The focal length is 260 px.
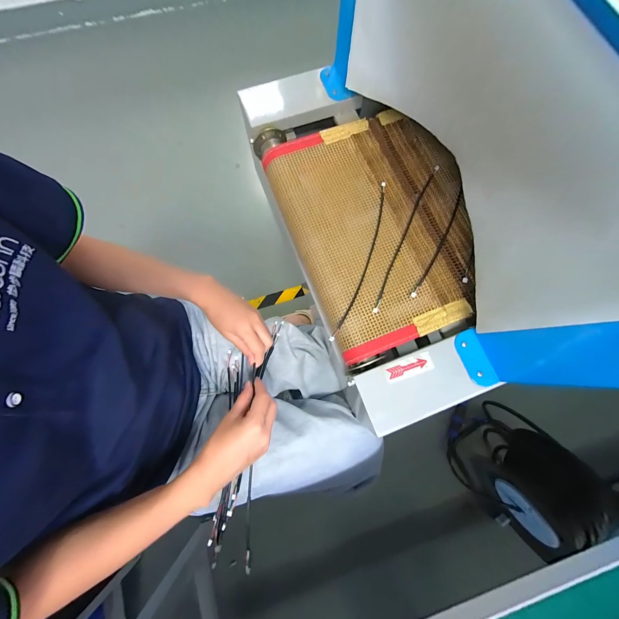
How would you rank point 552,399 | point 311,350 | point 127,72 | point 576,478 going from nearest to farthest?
point 311,350 → point 576,478 → point 552,399 → point 127,72

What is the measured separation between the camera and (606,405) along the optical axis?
2.335ft

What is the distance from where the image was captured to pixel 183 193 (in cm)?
198.9

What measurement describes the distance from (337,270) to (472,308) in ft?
0.697

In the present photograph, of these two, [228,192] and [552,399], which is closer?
[552,399]

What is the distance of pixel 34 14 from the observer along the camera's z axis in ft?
4.516

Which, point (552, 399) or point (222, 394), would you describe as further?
point (552, 399)

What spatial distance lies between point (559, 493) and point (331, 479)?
1.978 ft

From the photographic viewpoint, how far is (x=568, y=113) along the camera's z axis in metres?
0.204

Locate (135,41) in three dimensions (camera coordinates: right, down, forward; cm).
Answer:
(-99.1, -152.5, 150.2)

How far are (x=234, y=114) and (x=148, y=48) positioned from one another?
539 mm

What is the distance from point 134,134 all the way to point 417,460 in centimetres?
250.2

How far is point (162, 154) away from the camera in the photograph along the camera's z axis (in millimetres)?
1849

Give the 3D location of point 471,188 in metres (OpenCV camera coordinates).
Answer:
(0.231, -0.172, 0.376)

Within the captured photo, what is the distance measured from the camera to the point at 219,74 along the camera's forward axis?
64.78 inches

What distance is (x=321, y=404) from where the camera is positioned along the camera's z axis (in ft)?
1.694

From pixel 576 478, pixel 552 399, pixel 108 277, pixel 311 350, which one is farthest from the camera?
pixel 552 399

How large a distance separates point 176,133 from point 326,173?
1892 mm

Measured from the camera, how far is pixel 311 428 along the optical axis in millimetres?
449

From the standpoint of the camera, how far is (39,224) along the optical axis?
25.3 cm

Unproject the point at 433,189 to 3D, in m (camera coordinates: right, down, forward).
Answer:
(0.214, -0.206, 0.454)

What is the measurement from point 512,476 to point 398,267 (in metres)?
0.725

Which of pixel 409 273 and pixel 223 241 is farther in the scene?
pixel 223 241
